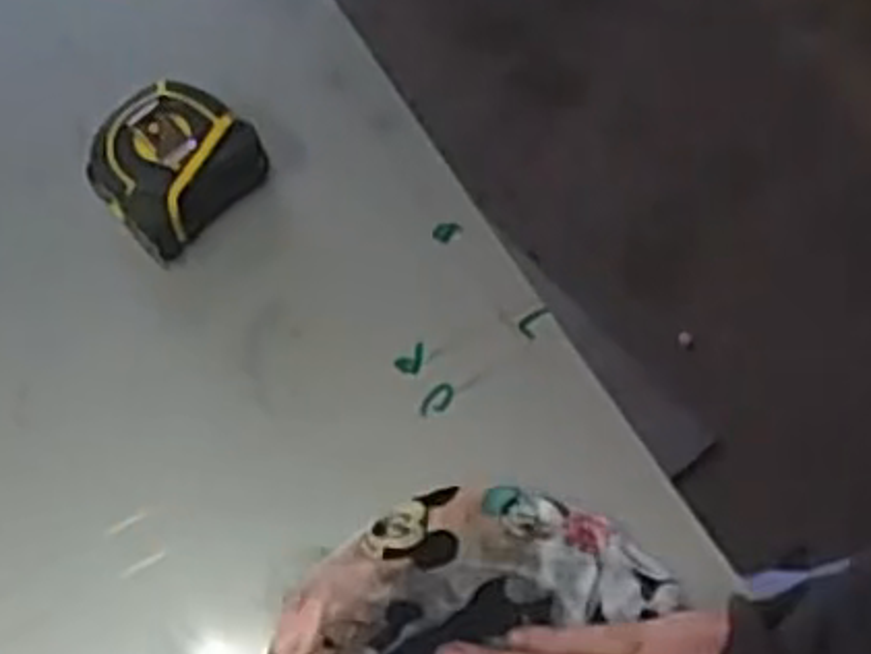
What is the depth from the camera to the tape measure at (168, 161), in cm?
65.0
